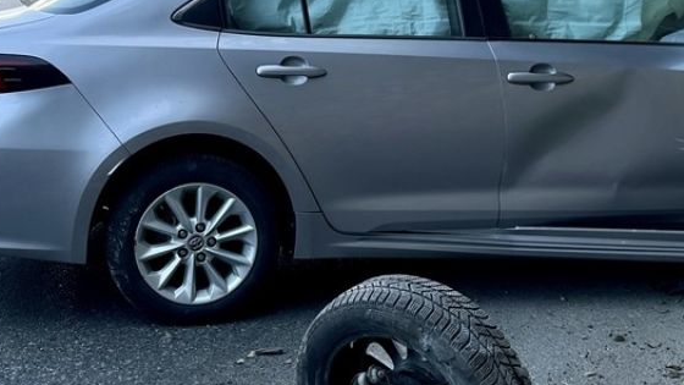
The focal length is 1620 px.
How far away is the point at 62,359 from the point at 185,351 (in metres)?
0.46

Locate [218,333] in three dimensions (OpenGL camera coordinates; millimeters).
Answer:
(-490, -556, -6453)

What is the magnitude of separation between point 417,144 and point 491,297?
0.83 m

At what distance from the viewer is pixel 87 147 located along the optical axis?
6.20 m

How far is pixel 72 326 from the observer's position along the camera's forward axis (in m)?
6.51

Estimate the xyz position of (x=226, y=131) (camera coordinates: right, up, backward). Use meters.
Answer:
(-0.45, 0.24, -6.33)

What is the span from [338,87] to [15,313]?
5.32 feet

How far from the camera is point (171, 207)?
6.36 metres

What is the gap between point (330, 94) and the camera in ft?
21.1

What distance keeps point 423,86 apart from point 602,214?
974 millimetres

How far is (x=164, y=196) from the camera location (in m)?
6.34

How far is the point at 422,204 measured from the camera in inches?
260

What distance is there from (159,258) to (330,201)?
2.35 feet

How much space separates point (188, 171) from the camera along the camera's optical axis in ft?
20.9

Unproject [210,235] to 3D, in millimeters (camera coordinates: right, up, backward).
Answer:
(-518, -169, -6435)

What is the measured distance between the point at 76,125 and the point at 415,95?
1344 mm

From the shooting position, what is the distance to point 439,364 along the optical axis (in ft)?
14.8

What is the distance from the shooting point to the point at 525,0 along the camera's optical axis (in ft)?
22.1
